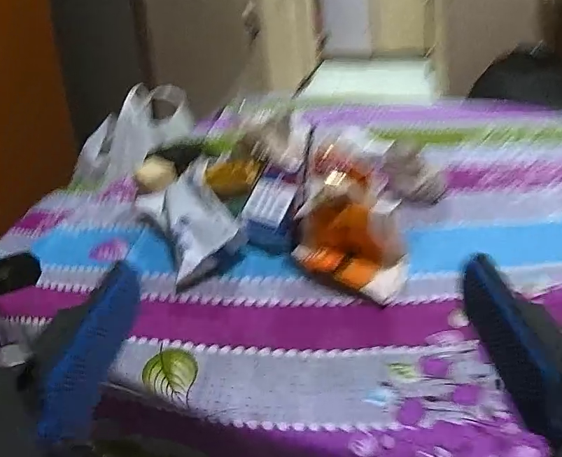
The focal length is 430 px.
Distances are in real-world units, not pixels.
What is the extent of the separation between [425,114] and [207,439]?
0.534 m

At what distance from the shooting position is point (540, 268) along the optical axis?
29.7 centimetres

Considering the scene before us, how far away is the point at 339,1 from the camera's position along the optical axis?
2908 mm

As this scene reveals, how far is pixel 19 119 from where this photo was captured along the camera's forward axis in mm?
865

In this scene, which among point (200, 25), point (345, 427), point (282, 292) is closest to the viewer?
point (345, 427)

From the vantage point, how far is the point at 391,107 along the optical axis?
644 millimetres

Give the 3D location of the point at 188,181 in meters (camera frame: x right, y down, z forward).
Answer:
(-0.092, -0.045, 0.422)

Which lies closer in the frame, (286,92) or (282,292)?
(282,292)

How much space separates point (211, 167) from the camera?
17.32 inches

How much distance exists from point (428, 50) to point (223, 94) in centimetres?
222.5

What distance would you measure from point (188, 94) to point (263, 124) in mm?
822

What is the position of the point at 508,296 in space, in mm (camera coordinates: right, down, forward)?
(55, 19, 94)

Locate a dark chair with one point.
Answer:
(551, 81)

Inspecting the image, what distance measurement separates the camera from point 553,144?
0.471 meters

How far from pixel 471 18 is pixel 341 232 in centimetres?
160.8

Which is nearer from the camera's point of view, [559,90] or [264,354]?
[264,354]

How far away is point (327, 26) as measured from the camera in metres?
3.049

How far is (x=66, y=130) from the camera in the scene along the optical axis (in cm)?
103.3
